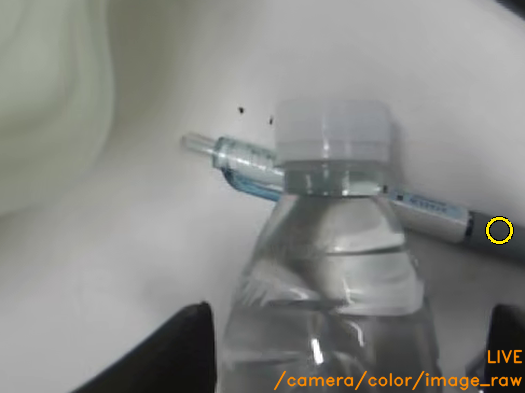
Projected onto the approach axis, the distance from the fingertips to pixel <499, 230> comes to 5.3 centimeters.
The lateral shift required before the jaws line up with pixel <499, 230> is 4.7 centimeters right.
